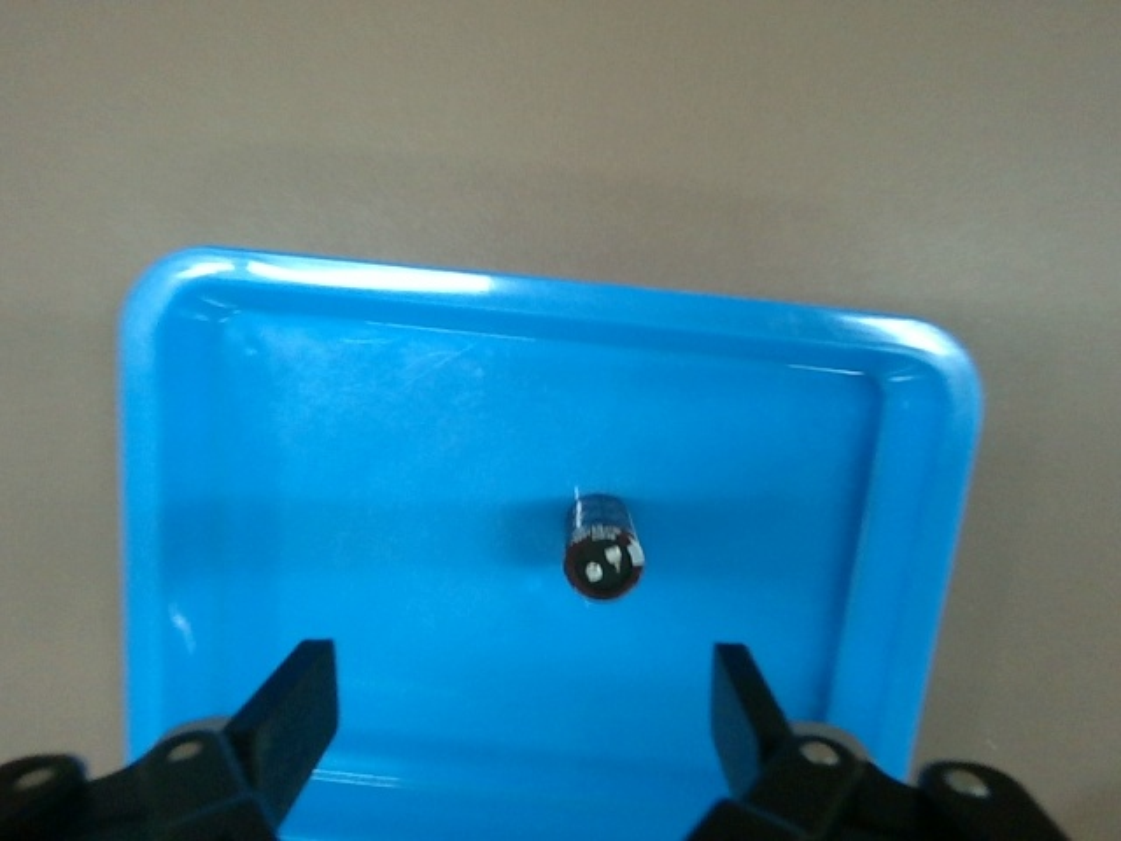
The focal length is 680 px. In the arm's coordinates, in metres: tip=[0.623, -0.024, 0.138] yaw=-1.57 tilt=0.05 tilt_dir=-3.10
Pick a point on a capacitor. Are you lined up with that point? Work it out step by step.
Capacitor: at (601, 545)
Going straight down, the gripper lands at: (542, 526)
Gap right in the image ≈ 0.023 m
Gap up in the image ≈ 0.006 m (as if seen from straight overhead; perspective puts the point's pixel below the landing spot)
Image right, in the arm's axes = (cos(yaw), sin(yaw)) = (cos(-1.57), sin(-1.57)) = (0.001, -1.000)
Image up, in the arm's axes = (-sin(yaw), cos(yaw)) = (1.000, 0.001)
Move = gap right * image right + gap up * image up = 0.023 * (0.001, -1.000) + 0.006 * (1.000, 0.001) = (0.006, -0.023) m
Goal = tip + move = (0.623, -0.024) + (0.006, -0.023) = (0.629, -0.047) m
Distance to move = sqrt(0.006^2 + (-0.023)^2) = 0.024 m
Lined up (within 0.02 m)? 0.024 >= 0.02, so no
